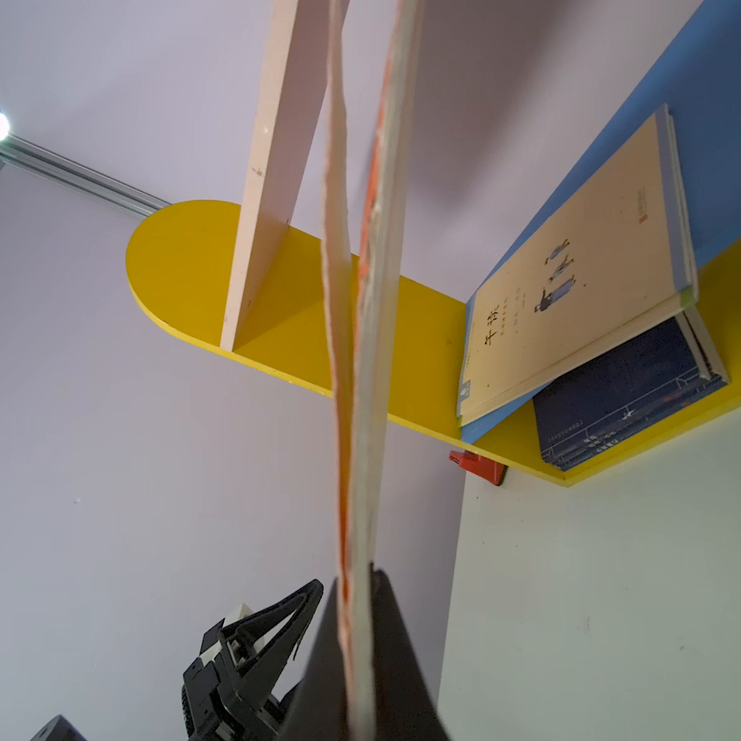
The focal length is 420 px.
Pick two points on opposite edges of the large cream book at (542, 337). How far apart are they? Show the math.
True span ≈ 25.7 cm
Edges: (460, 419), (683, 198)
Apparent span = √((683 - 460)² + (419 - 198)²) = 314 px
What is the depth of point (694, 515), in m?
0.326
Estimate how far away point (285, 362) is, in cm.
41.9
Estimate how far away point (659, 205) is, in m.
0.270
